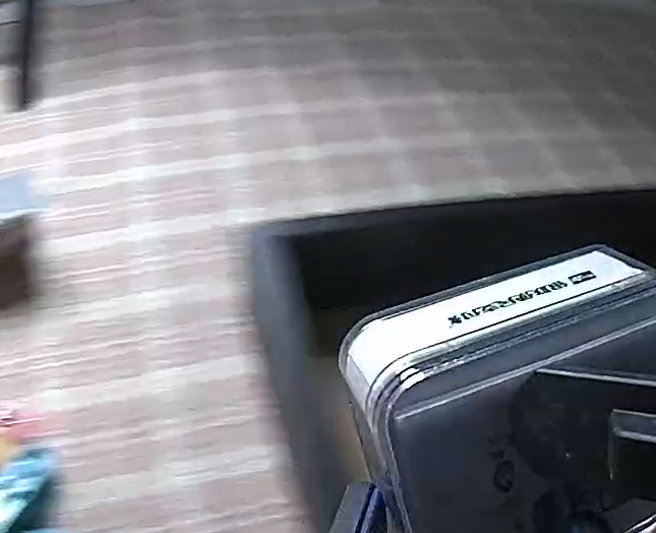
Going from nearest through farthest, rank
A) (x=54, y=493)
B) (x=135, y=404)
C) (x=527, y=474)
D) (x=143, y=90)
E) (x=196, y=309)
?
(x=527, y=474), (x=54, y=493), (x=135, y=404), (x=196, y=309), (x=143, y=90)

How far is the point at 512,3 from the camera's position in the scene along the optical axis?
1.610 feet

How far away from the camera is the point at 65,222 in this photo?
0.282m

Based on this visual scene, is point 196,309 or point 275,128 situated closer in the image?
point 196,309

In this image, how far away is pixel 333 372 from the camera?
0.240 metres

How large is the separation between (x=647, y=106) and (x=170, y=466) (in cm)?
40.4

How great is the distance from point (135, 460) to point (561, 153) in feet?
0.955

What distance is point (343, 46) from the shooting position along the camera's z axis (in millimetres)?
403

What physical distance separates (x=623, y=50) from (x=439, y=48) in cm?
18.4

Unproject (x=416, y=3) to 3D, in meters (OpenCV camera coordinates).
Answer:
(0.060, -0.208, 0.460)

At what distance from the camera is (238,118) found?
0.340 meters

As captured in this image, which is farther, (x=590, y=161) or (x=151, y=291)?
(x=590, y=161)

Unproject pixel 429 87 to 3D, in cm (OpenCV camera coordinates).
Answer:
(6.0, -11.4, 38.2)

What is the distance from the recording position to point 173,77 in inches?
14.23

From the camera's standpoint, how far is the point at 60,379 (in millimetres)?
230

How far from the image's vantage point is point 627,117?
398mm

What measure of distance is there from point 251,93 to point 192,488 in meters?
0.231

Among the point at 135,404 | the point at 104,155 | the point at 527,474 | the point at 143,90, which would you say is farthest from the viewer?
the point at 143,90

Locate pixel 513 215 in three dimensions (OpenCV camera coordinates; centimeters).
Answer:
(7.5, -2.2, 24.9)

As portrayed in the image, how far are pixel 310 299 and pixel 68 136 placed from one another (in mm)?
177

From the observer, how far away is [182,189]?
0.989 ft

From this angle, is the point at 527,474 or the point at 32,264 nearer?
the point at 527,474

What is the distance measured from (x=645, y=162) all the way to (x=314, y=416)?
0.301 m
